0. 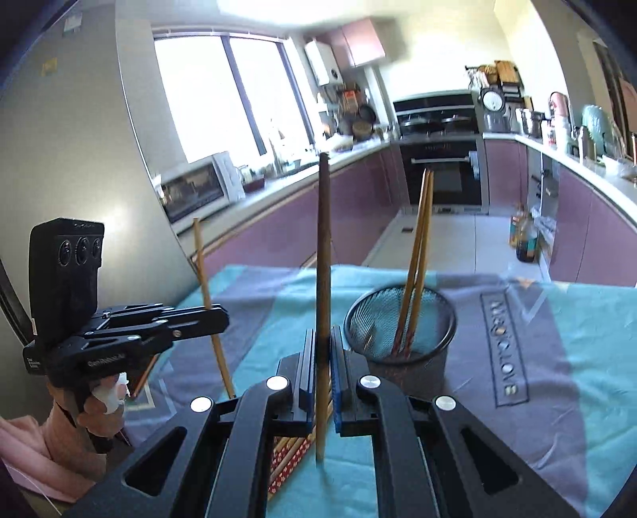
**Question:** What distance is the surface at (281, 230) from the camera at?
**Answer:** 1.03 metres

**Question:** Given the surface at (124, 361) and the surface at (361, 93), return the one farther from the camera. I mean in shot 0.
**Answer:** The surface at (361, 93)

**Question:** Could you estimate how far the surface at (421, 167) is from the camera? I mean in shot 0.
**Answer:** 2.15 metres

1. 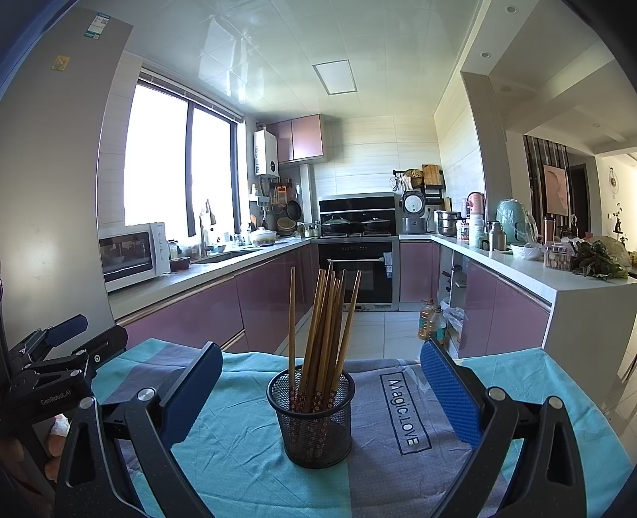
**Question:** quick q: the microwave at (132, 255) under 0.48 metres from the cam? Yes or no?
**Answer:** No

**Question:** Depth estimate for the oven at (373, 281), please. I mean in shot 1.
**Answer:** 2.44 metres

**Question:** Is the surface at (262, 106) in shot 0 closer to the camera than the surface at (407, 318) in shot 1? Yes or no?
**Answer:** Yes

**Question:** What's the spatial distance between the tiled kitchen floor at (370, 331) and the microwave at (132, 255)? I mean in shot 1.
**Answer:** 1.87 metres

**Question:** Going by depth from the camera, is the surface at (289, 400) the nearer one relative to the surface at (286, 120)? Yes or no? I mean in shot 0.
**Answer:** Yes

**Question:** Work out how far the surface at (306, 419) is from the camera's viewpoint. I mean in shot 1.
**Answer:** 0.19 metres

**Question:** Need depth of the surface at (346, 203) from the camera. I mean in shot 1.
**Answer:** 2.74 metres

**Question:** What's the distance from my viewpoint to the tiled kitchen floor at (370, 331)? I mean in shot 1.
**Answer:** 2.08 metres

